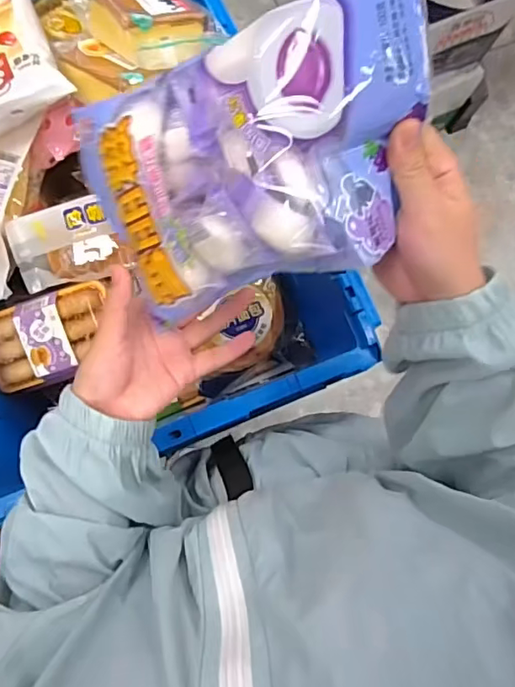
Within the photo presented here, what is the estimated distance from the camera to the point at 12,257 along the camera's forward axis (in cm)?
57.0

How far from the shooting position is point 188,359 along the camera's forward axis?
0.382m

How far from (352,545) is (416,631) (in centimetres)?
5.6

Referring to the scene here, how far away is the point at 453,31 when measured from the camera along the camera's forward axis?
1030mm

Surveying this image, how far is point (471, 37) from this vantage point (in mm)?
1077

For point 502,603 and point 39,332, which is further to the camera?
point 39,332

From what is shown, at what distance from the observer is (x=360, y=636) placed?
0.687 feet

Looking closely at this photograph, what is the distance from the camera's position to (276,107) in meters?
0.242

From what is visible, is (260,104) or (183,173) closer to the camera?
(260,104)

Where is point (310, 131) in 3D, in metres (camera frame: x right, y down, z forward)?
(0.024, -0.097, 0.244)

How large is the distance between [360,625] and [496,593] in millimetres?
51

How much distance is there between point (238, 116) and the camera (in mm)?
247

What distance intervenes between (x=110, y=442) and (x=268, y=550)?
121 mm

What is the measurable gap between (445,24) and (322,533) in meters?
1.045

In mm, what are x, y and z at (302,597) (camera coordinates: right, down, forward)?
(18, 104, 236)

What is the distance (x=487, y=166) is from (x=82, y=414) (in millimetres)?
1434

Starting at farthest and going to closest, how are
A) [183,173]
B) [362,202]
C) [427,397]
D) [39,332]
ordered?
[39,332] > [427,397] > [183,173] > [362,202]

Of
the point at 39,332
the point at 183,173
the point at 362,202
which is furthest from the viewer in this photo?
the point at 39,332

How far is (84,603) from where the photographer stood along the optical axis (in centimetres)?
31.8

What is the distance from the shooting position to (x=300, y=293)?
61.3 centimetres

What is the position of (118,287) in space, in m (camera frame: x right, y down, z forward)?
(-0.086, -0.035, 0.329)

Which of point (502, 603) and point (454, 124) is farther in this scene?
point (454, 124)

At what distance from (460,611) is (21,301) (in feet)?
1.704
